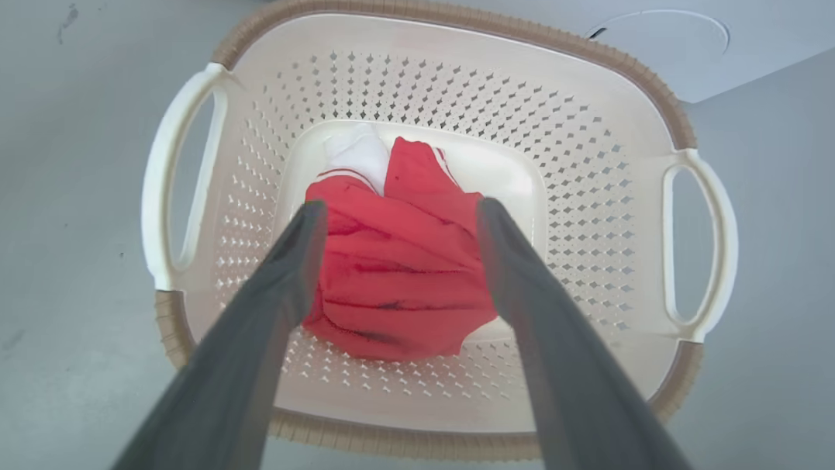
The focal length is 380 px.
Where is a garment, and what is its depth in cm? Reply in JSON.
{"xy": [395, 274], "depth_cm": 27.6}
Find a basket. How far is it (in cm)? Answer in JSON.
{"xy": [459, 15], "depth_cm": 23.6}
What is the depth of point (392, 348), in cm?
27.4
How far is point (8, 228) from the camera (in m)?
0.323
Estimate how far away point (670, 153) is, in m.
0.255
